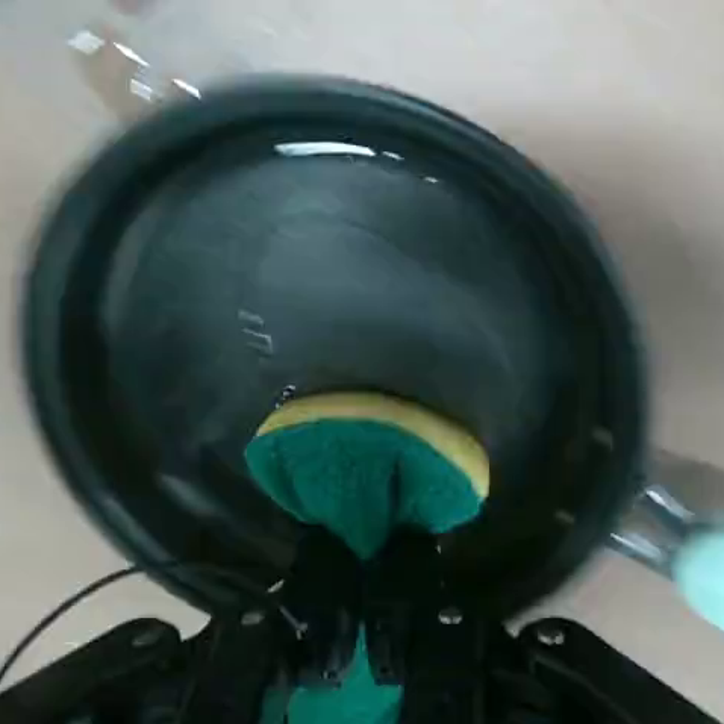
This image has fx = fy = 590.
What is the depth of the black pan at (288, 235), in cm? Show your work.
Physical span: about 16.0 cm
Opposite edges: (25, 294), (641, 376)
Span in pixels = sqrt((641 - 25)^2 + (376 - 294)^2) = 621 px
Depth = focal length * physical span / span in pixels = 590 * 16.0 / 621 = 15.2 cm
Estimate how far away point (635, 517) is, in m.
0.166
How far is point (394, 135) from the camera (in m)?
0.133
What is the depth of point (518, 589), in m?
0.172
